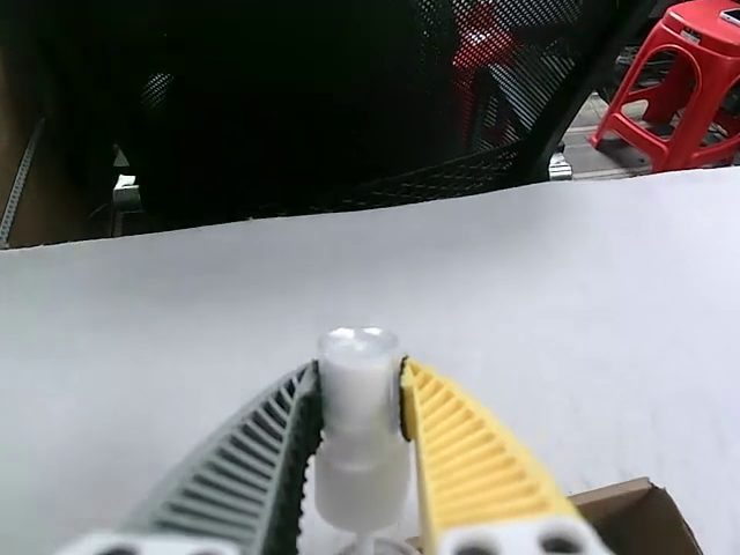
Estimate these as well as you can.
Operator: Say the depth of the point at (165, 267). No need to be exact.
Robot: 35 centimetres
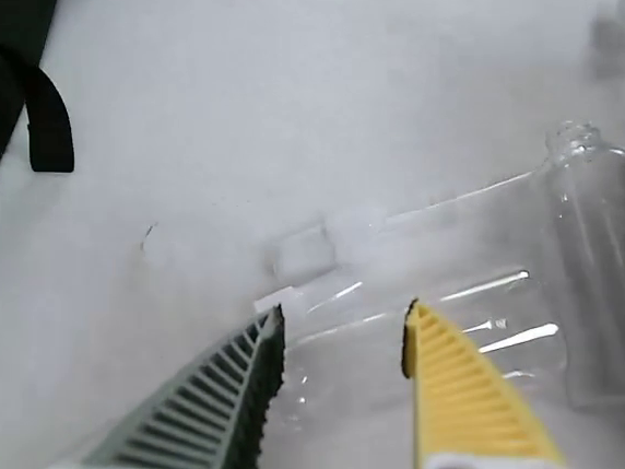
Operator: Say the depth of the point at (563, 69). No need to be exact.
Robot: 25 centimetres
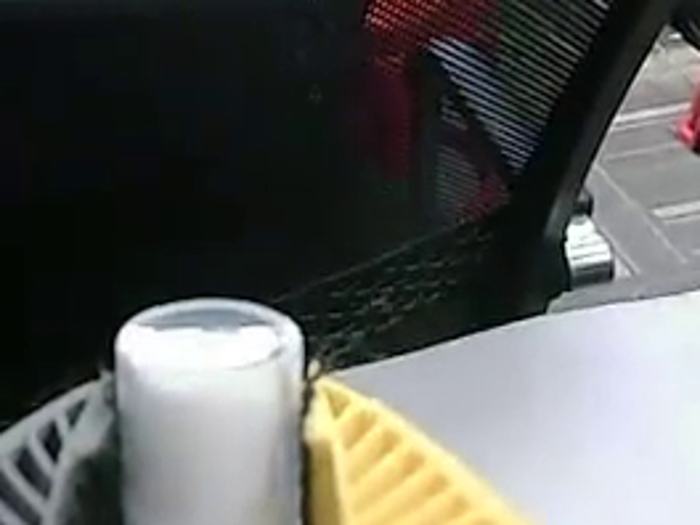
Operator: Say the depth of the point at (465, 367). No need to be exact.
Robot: 48 centimetres
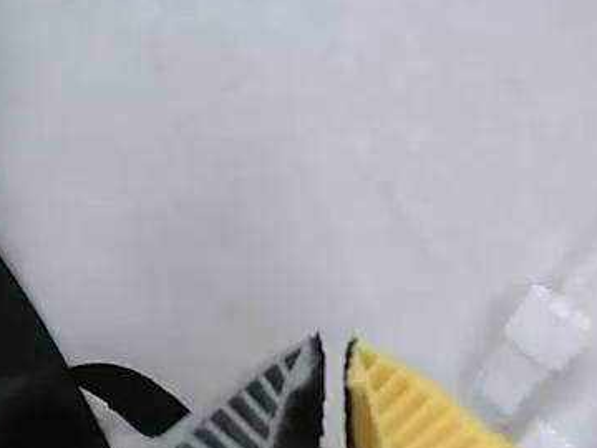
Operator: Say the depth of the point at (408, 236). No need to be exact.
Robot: 27 centimetres
